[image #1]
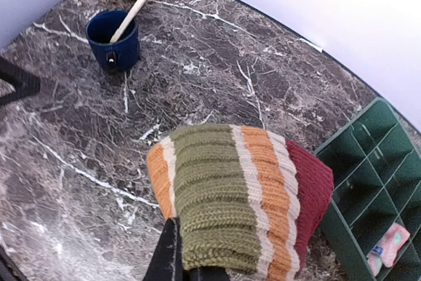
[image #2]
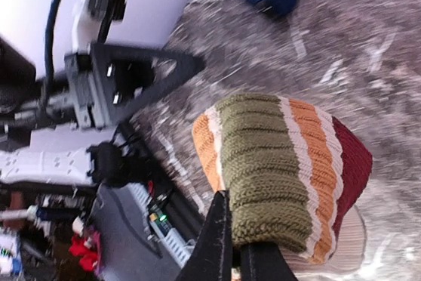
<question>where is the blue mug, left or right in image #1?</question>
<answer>Left</answer>
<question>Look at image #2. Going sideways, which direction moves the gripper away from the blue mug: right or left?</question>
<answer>Left</answer>
